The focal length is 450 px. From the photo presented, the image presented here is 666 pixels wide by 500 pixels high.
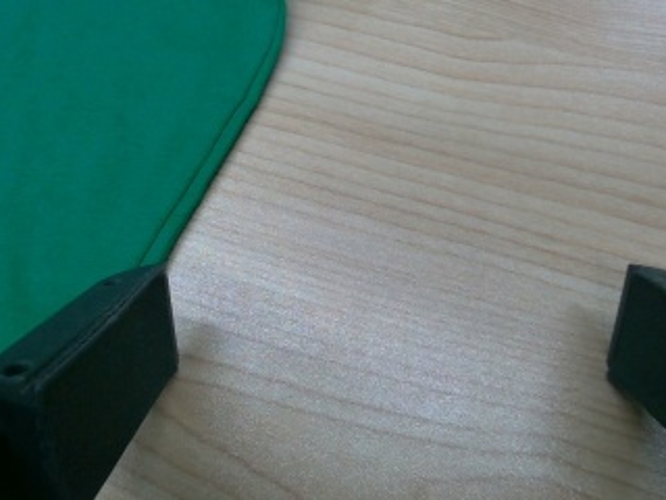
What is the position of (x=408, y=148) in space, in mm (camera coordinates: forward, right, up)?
(121, 21, 27)

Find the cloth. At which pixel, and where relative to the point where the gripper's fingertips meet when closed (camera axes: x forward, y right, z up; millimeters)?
(67, 157), offset (13, -85, 32)

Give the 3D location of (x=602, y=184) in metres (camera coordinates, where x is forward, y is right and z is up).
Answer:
(0.113, 0.070, 0.017)

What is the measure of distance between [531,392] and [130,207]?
10.4 centimetres

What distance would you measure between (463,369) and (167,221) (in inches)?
3.07

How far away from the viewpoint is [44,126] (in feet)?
0.43

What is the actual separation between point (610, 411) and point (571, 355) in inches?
0.50

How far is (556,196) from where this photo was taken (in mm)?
112

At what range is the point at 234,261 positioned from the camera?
10.8 cm

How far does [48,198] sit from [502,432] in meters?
0.12

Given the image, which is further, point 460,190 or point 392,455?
point 460,190

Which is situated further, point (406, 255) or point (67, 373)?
point (406, 255)

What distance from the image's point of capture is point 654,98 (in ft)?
0.41

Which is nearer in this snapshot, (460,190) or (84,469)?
(84,469)

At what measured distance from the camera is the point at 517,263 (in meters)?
0.10

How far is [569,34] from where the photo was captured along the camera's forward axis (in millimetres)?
139

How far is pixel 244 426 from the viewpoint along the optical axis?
0.299ft

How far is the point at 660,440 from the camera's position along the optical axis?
0.282 feet
